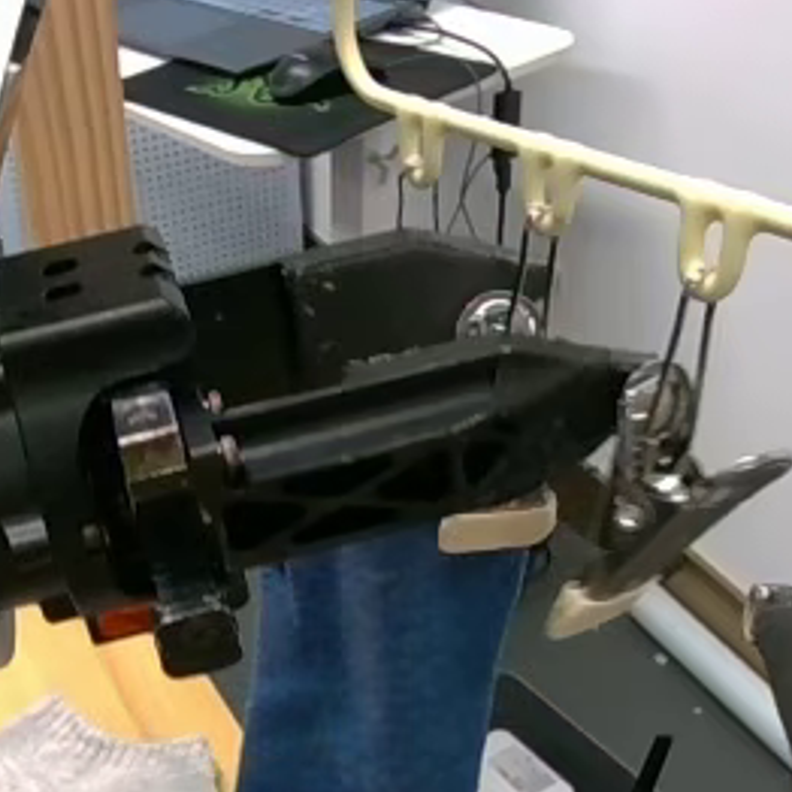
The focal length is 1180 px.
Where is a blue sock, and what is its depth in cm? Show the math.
Position in the image: (364, 708)
Edge pixels: (245, 725), (475, 773)
Size in the image = sqrt((475 - 245)^2 + (773 - 725)^2) = 235 px
Physical size: about 5.3 cm
Distance = focal length * physical size / size in the image = 1180 * 5.3 / 235 = 26.6 cm
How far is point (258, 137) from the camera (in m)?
0.920
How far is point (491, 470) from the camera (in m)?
0.166
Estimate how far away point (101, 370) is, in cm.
16.2
